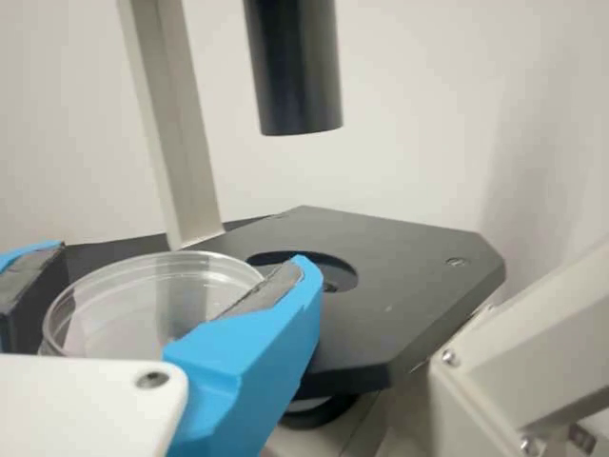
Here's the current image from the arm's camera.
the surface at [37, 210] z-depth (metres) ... 1.004
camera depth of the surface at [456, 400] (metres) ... 0.167
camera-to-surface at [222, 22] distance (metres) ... 0.812
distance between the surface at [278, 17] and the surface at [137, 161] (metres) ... 0.909
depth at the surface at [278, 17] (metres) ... 0.195
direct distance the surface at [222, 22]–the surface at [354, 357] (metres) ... 0.812
